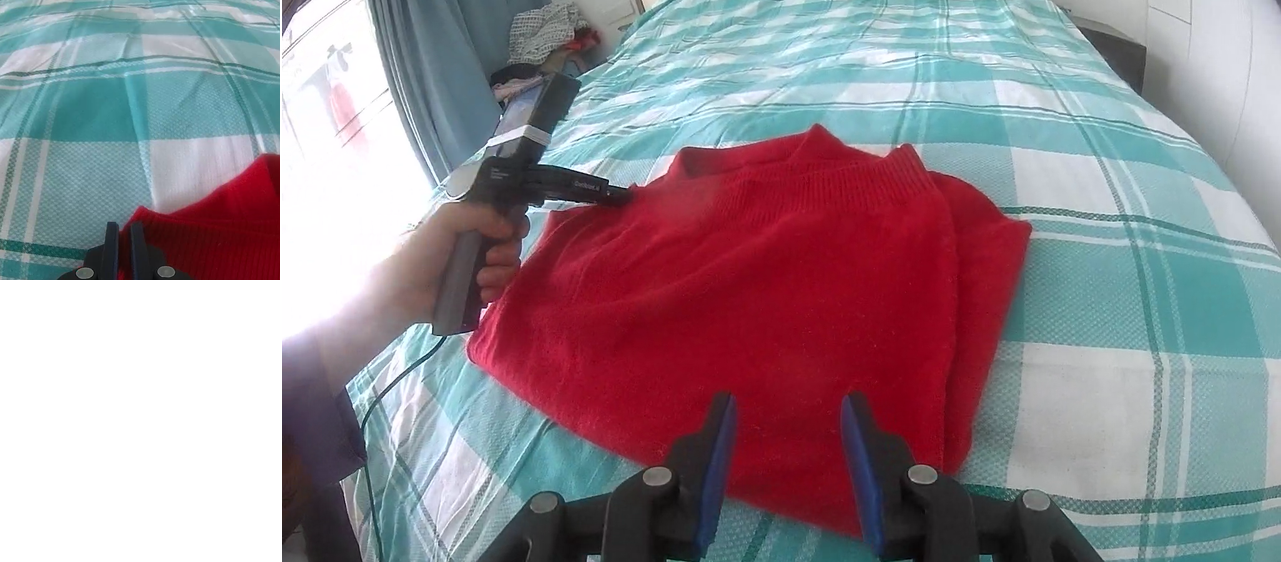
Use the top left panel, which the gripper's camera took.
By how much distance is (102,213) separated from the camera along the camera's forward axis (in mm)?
120

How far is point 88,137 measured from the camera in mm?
150

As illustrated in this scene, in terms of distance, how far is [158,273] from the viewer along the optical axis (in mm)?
69

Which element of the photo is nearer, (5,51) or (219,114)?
(219,114)

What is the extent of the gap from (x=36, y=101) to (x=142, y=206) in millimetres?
122

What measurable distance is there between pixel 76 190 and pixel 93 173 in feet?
0.049

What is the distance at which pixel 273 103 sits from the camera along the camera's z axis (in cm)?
17.5

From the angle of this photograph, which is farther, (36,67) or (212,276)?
(36,67)

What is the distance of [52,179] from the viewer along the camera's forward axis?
0.424 ft

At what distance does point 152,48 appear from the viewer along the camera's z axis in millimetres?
220

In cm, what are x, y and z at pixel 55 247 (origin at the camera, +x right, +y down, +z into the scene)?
(-4.6, 5.8, 10.5)

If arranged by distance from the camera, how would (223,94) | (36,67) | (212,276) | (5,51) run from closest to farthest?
(212,276), (223,94), (36,67), (5,51)

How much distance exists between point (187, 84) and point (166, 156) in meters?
0.072

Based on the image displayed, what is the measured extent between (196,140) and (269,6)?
54.7cm

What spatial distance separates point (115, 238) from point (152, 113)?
98 mm

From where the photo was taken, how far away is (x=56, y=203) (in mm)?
121

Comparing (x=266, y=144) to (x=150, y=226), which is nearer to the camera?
(x=150, y=226)

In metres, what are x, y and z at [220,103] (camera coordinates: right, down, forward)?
(0.063, -0.030, 0.166)

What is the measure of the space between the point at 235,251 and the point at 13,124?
0.567 feet

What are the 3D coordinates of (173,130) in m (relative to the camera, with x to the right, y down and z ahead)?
(0.023, -0.007, 0.154)

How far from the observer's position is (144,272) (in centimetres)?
7.1

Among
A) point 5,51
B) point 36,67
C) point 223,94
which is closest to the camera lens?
point 223,94

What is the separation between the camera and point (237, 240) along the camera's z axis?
0.100 m
